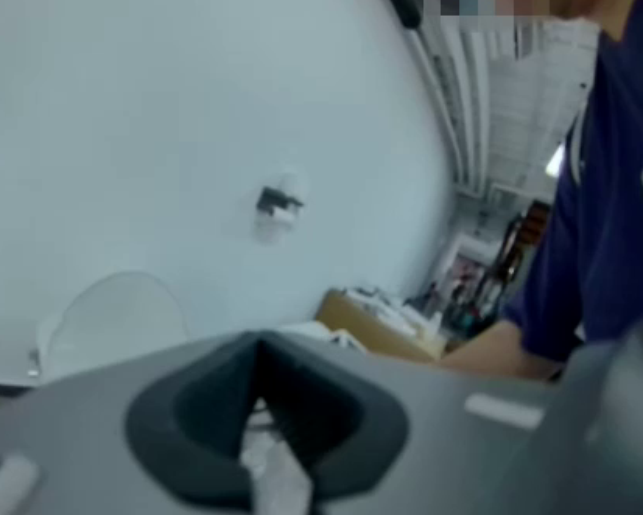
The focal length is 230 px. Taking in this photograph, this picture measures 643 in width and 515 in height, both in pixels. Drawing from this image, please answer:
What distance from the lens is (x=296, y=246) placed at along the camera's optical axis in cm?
118.8

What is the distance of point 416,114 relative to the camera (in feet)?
5.713

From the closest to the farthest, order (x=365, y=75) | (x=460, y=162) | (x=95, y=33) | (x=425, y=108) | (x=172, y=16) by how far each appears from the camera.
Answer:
1. (x=95, y=33)
2. (x=172, y=16)
3. (x=365, y=75)
4. (x=425, y=108)
5. (x=460, y=162)

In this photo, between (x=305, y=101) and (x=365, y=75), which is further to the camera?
(x=365, y=75)

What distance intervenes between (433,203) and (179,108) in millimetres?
3207

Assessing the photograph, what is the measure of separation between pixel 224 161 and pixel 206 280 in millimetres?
467

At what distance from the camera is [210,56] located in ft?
1.591

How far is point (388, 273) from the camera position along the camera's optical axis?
8.539 ft

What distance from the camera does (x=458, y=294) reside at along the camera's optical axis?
4.766 m

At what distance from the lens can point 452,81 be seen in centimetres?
169.4

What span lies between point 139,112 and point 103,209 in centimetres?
29.2

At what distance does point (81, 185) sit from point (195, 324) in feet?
2.299

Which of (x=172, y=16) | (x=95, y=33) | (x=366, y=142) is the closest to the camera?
(x=95, y=33)

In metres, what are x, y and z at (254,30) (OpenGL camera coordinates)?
(-0.173, 0.748, -0.539)

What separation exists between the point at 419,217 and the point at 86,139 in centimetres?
296.1

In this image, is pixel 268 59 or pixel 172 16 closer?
pixel 172 16

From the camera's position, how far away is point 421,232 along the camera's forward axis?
3082 mm

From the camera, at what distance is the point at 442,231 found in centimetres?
438.6

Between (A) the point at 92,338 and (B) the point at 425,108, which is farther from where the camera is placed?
(B) the point at 425,108

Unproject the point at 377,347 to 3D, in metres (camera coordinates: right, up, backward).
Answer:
(0.352, -0.549, -1.470)

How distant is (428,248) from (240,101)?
150.06 inches

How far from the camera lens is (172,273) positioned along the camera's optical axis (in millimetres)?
711

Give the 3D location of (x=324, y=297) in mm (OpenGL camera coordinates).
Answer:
(25, -279, -1663)
